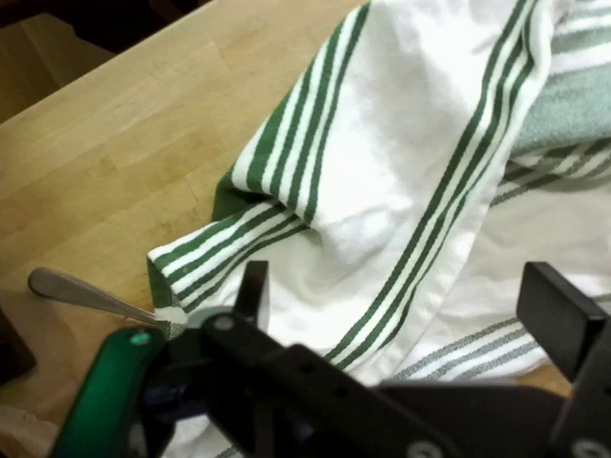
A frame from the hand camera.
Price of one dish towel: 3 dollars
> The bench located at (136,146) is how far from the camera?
33.0 centimeters
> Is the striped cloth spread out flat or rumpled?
The striped cloth is rumpled, with folds and creases in it.
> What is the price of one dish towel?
3 dollars
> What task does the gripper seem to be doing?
Probably handling or folding a cloth
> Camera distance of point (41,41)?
124.7 centimeters
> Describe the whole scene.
A white cloth with green stripes lies bunched up on a light wooden surface, with the handle of a metal utensil sticking out at the left. Dark gripper parts reach in from the bottom and right, and a greyish-green fabric is at the upper right.
